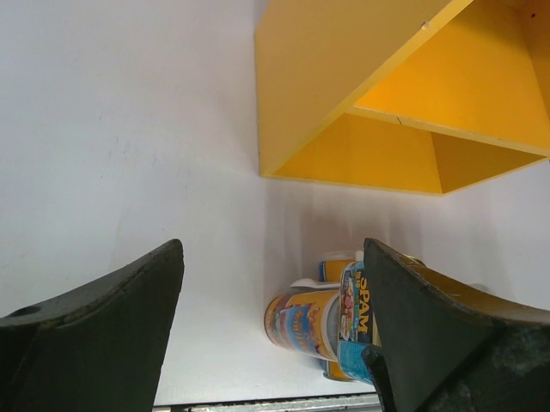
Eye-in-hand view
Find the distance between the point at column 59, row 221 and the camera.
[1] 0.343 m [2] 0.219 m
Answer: 1
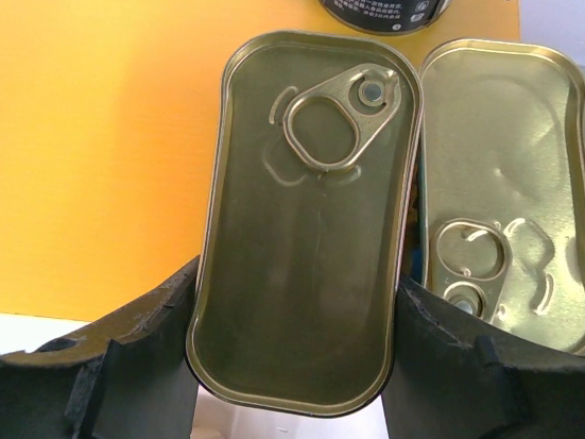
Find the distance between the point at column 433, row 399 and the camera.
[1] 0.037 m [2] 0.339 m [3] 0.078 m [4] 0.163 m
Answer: 3
